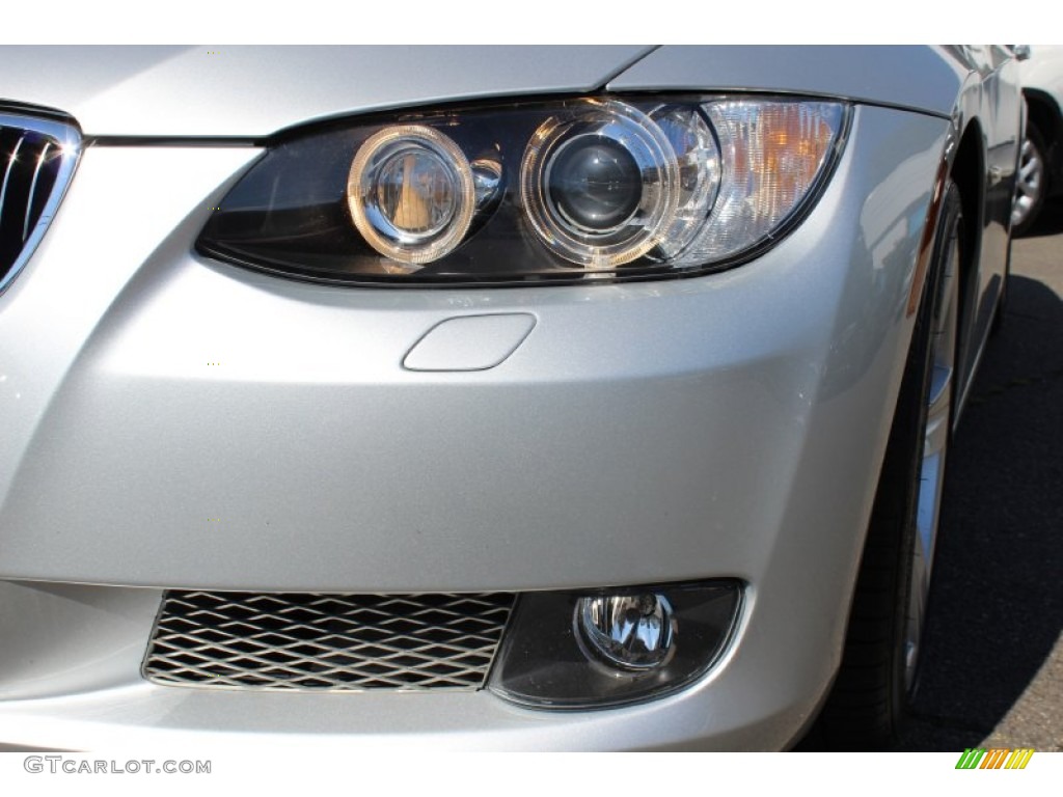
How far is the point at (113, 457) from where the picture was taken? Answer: 1.45 meters
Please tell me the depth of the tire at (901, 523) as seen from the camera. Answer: 1.71 meters
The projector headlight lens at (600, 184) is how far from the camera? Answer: 1.52 meters
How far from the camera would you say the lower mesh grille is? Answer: 1.57 meters
